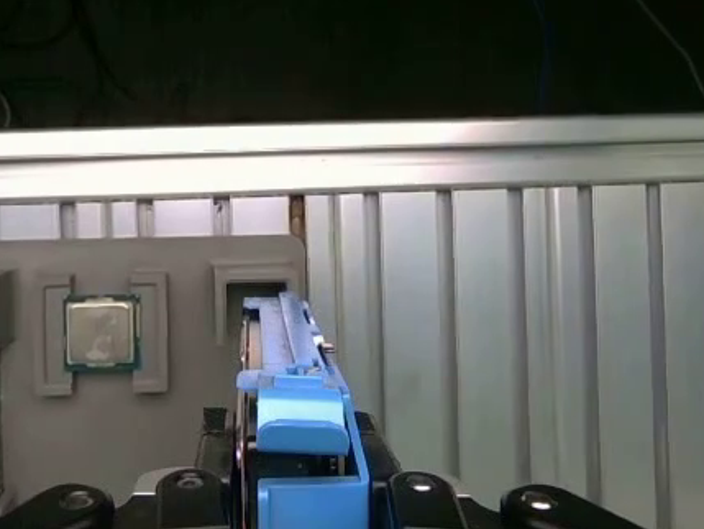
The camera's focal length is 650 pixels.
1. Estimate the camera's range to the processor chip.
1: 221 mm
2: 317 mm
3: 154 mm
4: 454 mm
2: 317 mm
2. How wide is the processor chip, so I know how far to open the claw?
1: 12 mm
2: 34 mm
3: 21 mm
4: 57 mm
2: 34 mm
